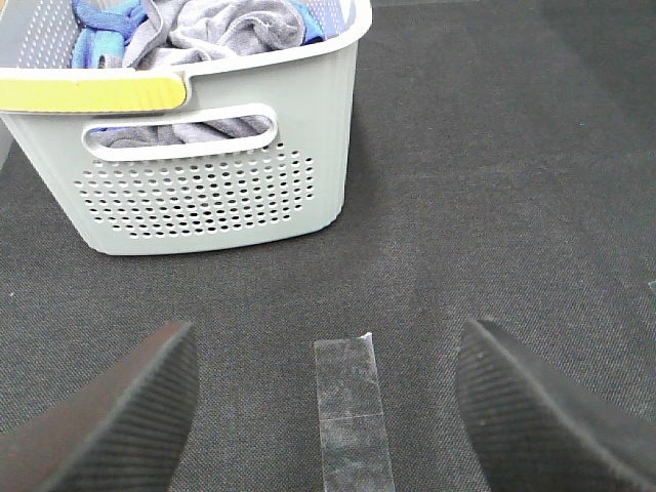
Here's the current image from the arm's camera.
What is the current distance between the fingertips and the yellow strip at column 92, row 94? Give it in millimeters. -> About 237 mm from the yellow strip at column 92, row 94.
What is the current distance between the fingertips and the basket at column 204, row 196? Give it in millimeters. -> About 275 mm from the basket at column 204, row 196.
